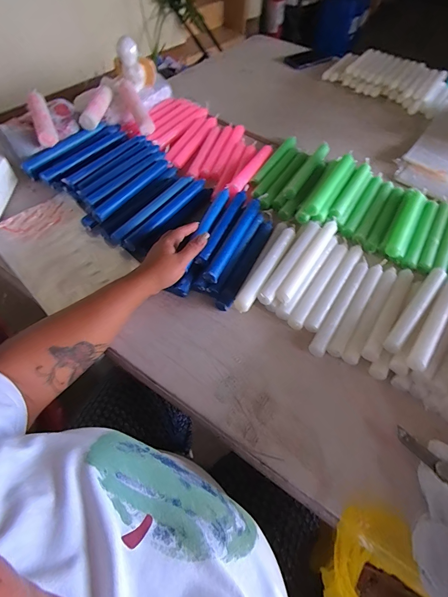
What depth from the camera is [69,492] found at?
0.756 feet

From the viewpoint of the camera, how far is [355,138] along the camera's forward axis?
81.4 cm

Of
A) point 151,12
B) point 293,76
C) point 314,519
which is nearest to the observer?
point 314,519

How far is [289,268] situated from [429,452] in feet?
0.963

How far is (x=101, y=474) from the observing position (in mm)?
255

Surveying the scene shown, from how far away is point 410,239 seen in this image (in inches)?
21.96

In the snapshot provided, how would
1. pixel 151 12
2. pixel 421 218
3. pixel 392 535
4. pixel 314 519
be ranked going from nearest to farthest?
1. pixel 392 535
2. pixel 314 519
3. pixel 421 218
4. pixel 151 12

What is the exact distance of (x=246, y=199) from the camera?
1.947 ft

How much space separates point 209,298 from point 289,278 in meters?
0.127

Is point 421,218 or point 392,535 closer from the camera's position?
point 392,535

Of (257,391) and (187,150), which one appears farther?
(187,150)

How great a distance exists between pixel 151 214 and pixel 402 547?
55.3 centimetres

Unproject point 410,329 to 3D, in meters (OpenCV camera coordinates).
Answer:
(0.260, 0.044, 0.439)

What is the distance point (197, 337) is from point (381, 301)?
29.0cm

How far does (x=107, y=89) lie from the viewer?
727 mm

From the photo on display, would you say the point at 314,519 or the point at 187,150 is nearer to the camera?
the point at 314,519

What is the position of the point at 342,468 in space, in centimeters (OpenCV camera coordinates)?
(13.7, 19.7, 36.5)

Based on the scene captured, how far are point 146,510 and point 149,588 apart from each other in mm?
54

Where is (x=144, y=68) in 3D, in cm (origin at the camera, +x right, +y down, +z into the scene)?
(-18.5, -53.4, 73.0)

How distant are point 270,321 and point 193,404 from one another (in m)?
0.164

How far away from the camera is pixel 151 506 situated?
254mm

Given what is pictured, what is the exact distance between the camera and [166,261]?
44.8cm

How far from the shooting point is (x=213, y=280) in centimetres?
47.6
